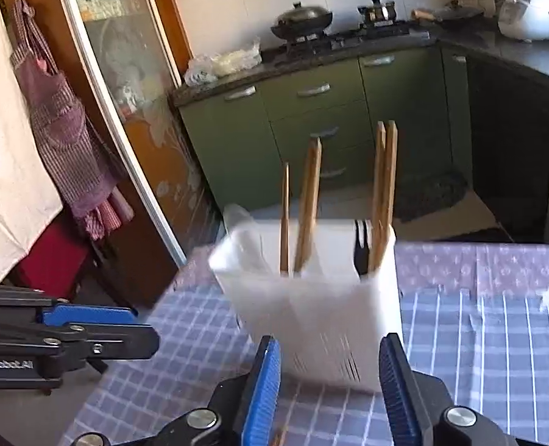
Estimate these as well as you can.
camera-to-spot at <320, 113> distance: 1.71 meters.
the spot at <128, 188> depth: 1.33 meters.
the spot at <233, 129> camera range: 1.77 meters.
closer one (the spot at <530, 105>, the spot at <115, 186>): The spot at <530, 105>.
viewer distance to the spot at <504, 202>: 1.27 meters.
Euclidean the spot at <233, 129>–the spot at <320, 113>: 0.42 meters.
viewer distance to the spot at <114, 141>: 1.19 meters.
